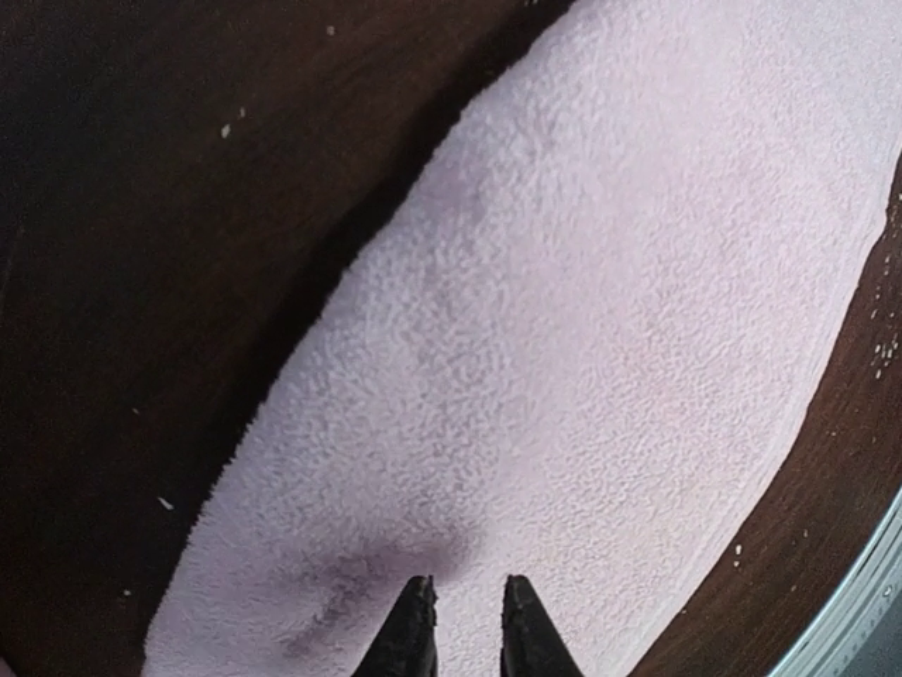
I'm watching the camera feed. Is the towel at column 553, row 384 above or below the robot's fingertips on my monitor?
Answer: Above
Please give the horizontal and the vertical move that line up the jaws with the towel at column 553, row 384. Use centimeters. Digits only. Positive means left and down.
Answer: (-2.1, -3.0)
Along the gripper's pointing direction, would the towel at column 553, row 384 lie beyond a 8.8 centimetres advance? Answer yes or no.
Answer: No
